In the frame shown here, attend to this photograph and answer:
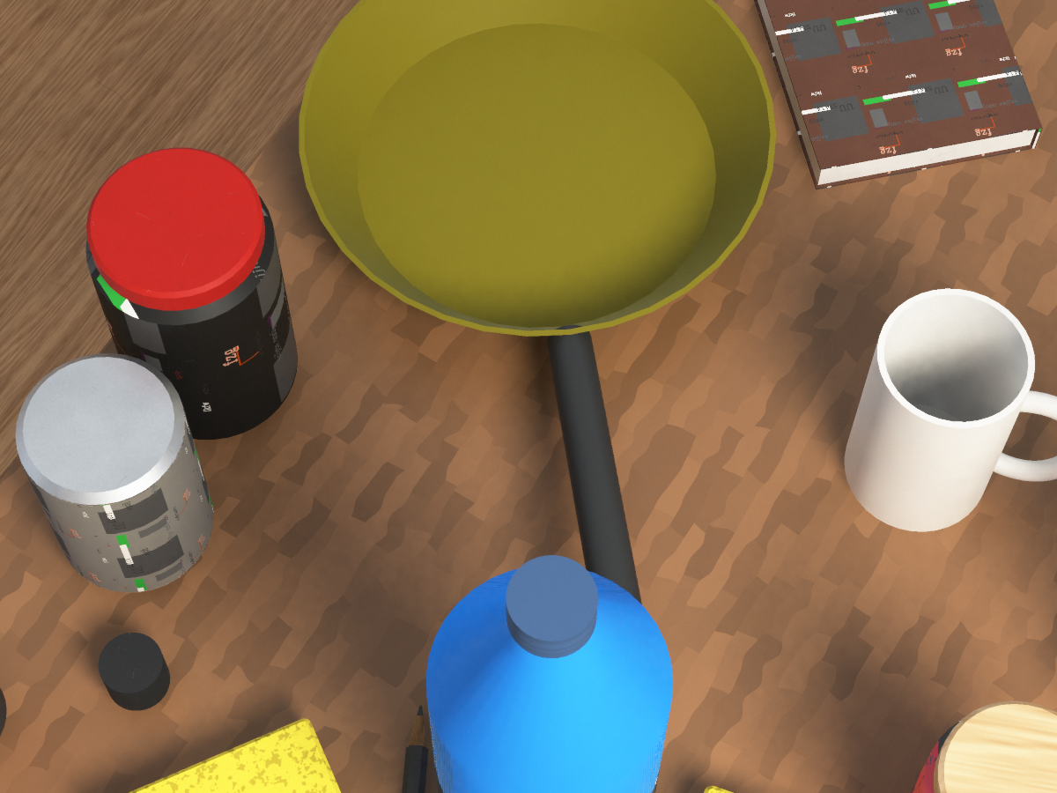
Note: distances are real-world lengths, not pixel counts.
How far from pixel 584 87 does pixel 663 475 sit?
227 millimetres

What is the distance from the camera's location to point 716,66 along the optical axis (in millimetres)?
1167

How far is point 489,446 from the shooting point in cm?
109.7

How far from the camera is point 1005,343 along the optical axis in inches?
39.97

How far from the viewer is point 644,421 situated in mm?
1104

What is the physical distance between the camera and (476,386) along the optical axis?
43.79 inches

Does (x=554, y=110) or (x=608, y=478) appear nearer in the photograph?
(x=608, y=478)

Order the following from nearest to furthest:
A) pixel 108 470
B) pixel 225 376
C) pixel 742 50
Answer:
pixel 108 470
pixel 225 376
pixel 742 50

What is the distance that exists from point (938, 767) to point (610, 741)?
175mm

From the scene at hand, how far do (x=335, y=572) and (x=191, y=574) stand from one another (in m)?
0.068

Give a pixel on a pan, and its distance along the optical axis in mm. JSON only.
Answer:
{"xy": [541, 179], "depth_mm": 1162}

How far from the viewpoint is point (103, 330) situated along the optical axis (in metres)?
1.999

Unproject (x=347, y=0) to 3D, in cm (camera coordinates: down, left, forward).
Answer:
(-38.1, 17.4, 216.2)

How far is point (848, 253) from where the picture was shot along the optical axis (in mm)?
1147

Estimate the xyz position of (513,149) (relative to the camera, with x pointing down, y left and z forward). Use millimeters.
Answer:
(-129, 8, 1170)

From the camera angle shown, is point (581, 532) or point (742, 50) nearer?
point (581, 532)

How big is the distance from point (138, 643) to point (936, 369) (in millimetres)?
396

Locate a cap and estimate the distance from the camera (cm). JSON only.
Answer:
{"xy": [134, 671], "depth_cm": 101.9}

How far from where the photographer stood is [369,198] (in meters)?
1.156
